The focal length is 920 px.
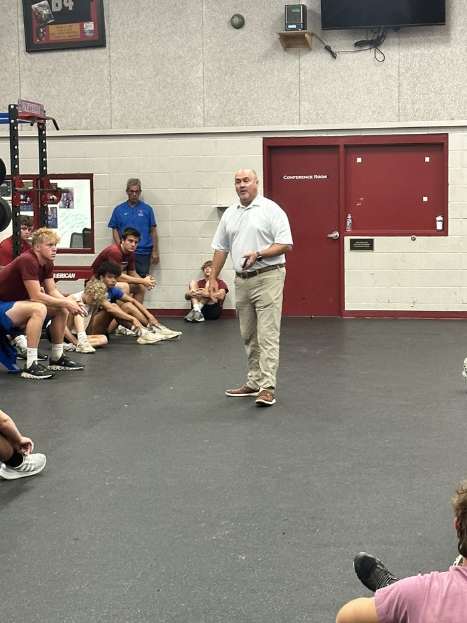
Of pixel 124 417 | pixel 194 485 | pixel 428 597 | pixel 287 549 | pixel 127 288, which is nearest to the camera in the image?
pixel 428 597

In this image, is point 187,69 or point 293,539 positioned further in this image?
point 187,69

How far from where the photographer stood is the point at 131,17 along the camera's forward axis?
12.1 m

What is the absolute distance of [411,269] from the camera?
38.1ft

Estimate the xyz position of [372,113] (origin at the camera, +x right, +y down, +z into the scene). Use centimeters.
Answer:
(174, -247, 1156)

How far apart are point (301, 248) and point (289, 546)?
8635mm

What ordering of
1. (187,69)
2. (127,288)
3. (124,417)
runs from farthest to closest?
(187,69)
(127,288)
(124,417)

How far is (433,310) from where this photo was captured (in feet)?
38.1

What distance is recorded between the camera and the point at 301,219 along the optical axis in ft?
39.2

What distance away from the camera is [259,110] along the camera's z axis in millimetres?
11875

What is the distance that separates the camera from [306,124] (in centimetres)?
1173

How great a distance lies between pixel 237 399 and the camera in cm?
650

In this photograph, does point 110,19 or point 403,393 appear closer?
point 403,393

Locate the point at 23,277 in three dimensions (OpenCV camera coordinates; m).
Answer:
(-1.72, -0.28, 7.60)

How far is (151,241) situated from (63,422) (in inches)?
256

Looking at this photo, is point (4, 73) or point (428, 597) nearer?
point (428, 597)

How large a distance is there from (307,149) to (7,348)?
546 centimetres

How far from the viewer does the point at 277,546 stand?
3.54 m

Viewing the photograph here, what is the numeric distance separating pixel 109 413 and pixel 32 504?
1.97 m

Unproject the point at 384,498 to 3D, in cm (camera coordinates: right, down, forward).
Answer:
(67, 83, 409)

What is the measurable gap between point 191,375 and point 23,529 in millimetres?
3803

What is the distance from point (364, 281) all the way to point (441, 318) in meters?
1.07

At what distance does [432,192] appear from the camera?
11543 millimetres
